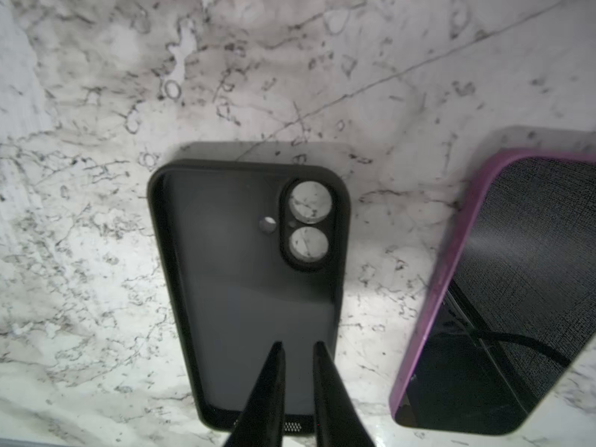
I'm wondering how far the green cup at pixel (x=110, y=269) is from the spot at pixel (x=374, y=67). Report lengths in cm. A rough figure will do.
No green cup in view, so I can't say.
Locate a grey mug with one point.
I don't see the grey mug anywhere in the frame.
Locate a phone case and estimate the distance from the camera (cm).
(x=247, y=302), 12 cm
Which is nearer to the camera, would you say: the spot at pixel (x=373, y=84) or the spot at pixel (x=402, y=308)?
the spot at pixel (x=373, y=84)
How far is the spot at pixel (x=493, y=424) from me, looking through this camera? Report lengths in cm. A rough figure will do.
about 14 cm
